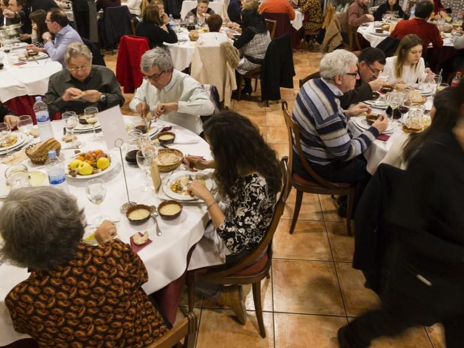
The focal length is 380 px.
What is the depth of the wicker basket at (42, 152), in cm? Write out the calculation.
Edge pixels: (27, 157), (60, 144)
Actual size ≈ 20.5 cm
Size in pixels = √((60 − 27)² + (157 − 144)²) = 35 px
Distance from the camera = focal length × actual size / size in pixels = 380 × 20.5 / 35 = 222.6 cm
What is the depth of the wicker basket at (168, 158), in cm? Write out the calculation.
Edge pixels: (156, 159), (183, 159)
Actual size ≈ 15.2 cm
Size in pixels = 183 − 156 = 27 px
Distance from the camera = focal length × actual size / size in pixels = 380 × 15.2 / 27 = 213.9 cm
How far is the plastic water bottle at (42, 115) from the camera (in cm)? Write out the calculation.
Edge pixels: (38, 96), (47, 140)
Actual size ≈ 29.1 cm
Size in pixels = √((47 − 38)² + (140 − 96)²) = 45 px
Distance from the camera = focal length × actual size / size in pixels = 380 × 29.1 / 45 = 245.7 cm
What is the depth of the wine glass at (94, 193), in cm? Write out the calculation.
Edge pixels: (96, 179), (96, 204)
Actual size ≈ 12.2 cm
Size in pixels = 204 − 179 = 25 px
Distance from the camera = focal length × actual size / size in pixels = 380 × 12.2 / 25 = 185.4 cm
